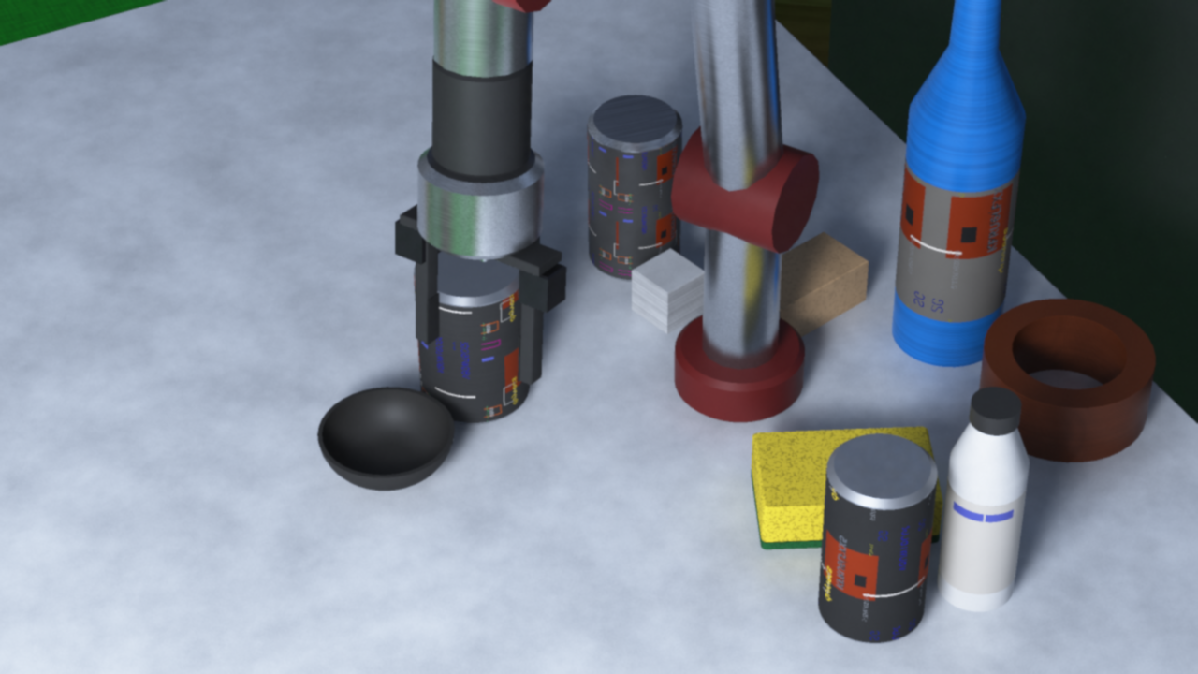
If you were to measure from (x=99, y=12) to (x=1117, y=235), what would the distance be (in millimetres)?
1959

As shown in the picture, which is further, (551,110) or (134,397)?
(551,110)

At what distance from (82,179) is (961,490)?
2.493 feet

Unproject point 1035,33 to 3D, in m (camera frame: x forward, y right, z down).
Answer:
(2.352, 0.366, -0.255)

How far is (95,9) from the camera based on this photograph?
3.901 m

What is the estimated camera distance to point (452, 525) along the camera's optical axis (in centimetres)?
181.0

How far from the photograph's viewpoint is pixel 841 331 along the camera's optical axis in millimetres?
1958

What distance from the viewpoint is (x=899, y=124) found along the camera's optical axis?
261.4cm

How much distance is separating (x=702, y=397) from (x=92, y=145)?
55.4 centimetres

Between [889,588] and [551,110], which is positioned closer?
[889,588]

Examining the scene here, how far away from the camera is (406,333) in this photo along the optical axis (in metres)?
1.959

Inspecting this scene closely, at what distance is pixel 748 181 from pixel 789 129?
1.261 feet

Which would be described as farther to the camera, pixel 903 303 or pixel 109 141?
pixel 109 141

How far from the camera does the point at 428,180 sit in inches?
57.43

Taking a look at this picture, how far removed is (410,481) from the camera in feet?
5.938

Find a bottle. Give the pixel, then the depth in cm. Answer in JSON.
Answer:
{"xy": [985, 505], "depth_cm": 169.0}

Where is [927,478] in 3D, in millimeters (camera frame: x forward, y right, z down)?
(1662, 195, 84)

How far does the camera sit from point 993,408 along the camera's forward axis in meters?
1.665
